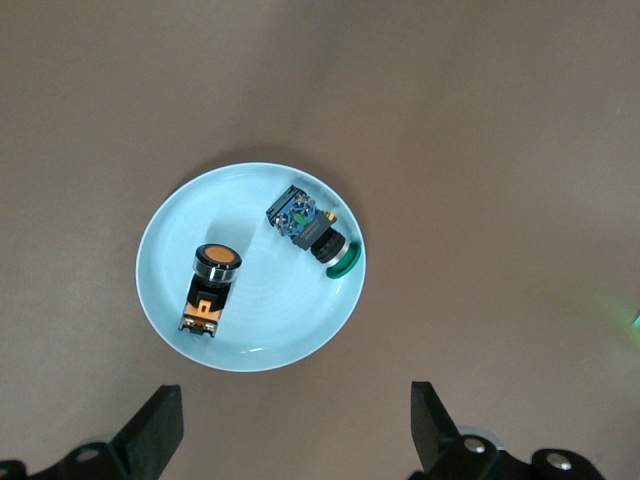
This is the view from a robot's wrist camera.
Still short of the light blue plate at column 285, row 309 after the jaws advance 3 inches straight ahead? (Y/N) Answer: Y
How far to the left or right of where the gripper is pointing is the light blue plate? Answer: left 1.0 inches
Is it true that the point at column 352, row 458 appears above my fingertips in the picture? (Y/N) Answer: N
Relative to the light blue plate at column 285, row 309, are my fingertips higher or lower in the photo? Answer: lower
